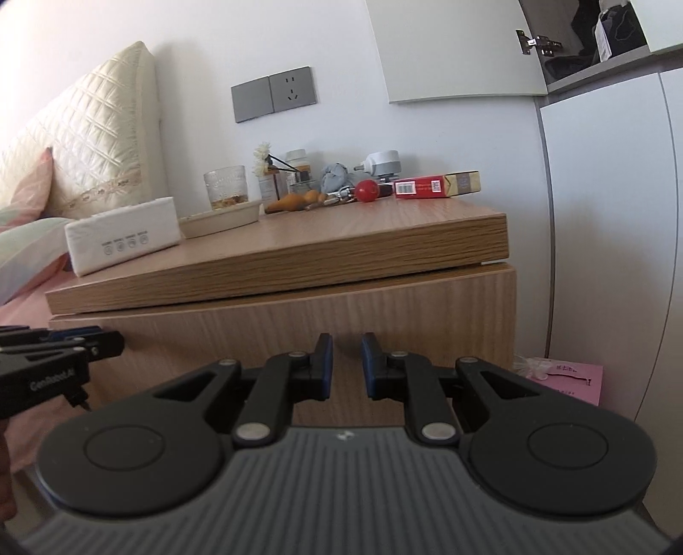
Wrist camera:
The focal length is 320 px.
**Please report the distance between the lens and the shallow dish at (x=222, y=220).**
Approx. 15.2 inches

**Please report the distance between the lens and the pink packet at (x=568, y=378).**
Approx. 16.9 inches

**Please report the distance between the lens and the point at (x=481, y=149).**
Approx. 22.5 inches

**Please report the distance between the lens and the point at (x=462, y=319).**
Approx. 6.2 inches

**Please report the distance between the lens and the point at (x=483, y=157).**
Approx. 22.6 inches

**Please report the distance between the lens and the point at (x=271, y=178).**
Approx. 22.1 inches

